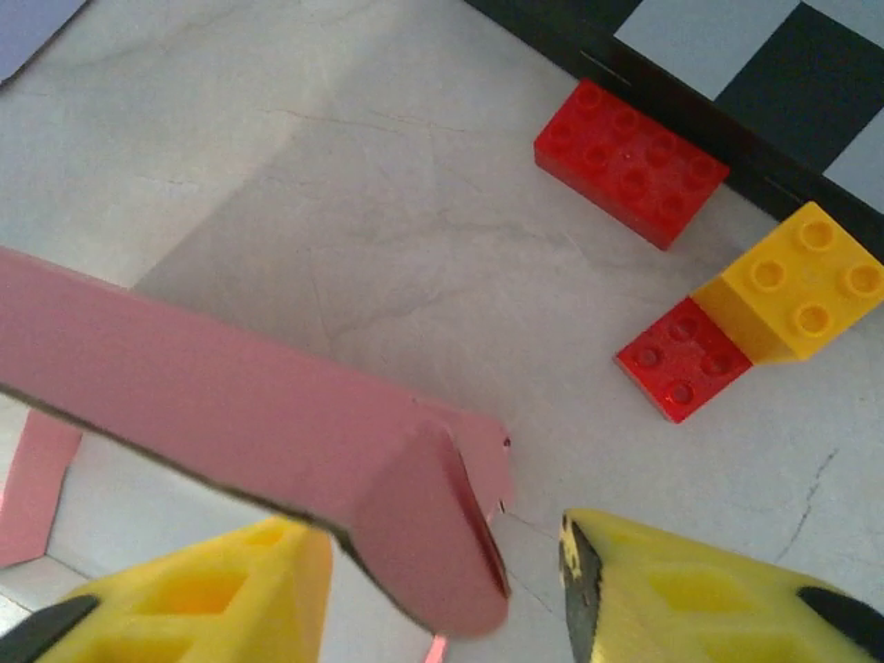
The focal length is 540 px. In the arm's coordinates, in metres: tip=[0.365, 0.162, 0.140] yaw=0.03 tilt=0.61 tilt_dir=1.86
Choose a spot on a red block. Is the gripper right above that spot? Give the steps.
Red block: pixel (642, 173)
Spot straight below the gripper: (499, 464)
Gap right in the picture: about 0.056 m
Gap up in the picture: about 0.103 m
Picture right, in the arm's axes = (cos(yaw), sin(yaw)) = (cos(0.03), sin(0.03)) = (1.000, 0.030)
Picture up, in the arm's axes = (-sin(yaw), cos(yaw)) = (-0.030, 1.000)
Move = gap right * picture right + gap up * picture up = 0.056 * (1.000, 0.030) + 0.103 * (-0.030, 1.000) = (0.053, 0.105) m
Goal = tip + move = (0.365, 0.162) + (0.053, 0.105) = (0.418, 0.267) m
Length of the move = sqrt(0.053^2 + 0.105^2) = 0.118 m
Lined up (within 0.02 m)? 0.118 >= 0.02, so no
